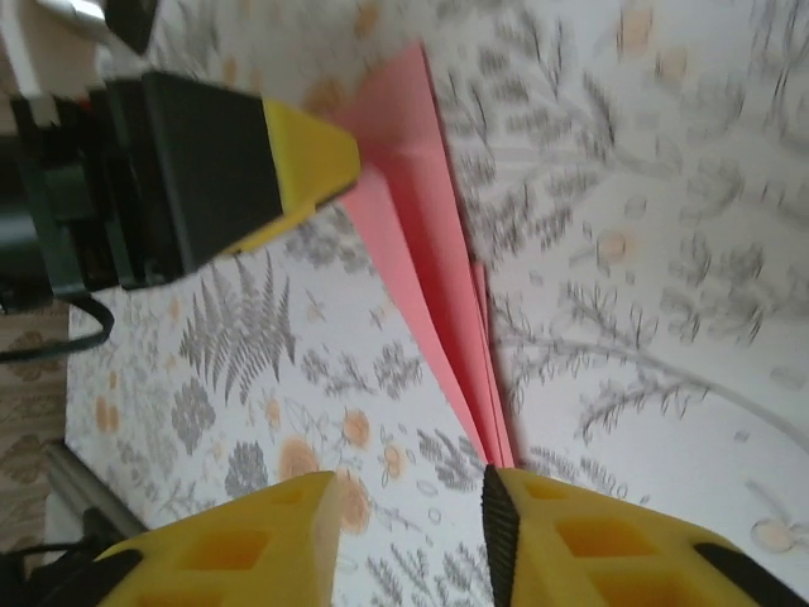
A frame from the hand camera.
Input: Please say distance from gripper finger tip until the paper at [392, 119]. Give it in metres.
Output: 0.177 m in a straight line.
